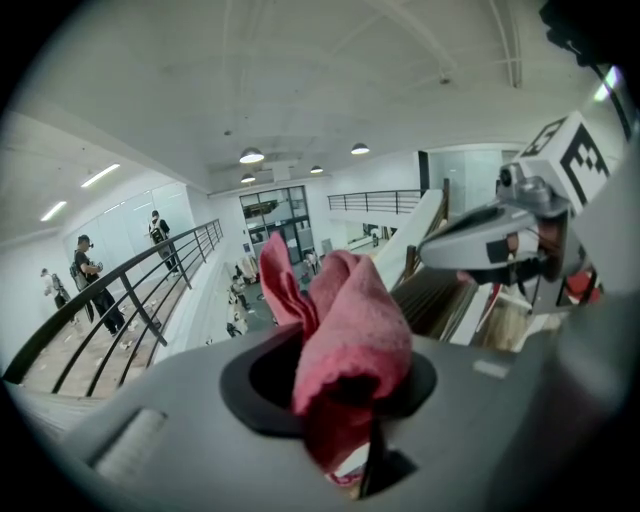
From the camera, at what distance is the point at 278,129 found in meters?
3.916

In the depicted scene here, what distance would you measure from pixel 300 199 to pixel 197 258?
20.430 ft

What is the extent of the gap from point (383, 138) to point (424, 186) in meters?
2.075

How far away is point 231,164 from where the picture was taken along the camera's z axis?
521.8 cm

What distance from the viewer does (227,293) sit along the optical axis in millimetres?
3977

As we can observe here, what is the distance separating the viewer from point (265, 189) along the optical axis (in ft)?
22.332

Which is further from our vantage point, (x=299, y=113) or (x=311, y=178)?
(x=311, y=178)

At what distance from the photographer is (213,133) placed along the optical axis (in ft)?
9.618

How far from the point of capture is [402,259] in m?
2.710

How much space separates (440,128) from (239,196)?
7838 mm

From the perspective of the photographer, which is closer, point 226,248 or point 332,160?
point 226,248

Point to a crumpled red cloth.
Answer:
(351, 320)

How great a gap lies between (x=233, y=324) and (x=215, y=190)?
5.567 metres

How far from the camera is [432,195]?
9.379 ft

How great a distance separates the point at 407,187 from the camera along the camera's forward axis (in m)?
4.331

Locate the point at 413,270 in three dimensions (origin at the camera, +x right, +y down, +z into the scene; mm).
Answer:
(1916, 456, 2799)

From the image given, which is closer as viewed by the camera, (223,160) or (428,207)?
(428,207)

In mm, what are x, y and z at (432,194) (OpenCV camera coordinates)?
(2549, -1233, 2854)
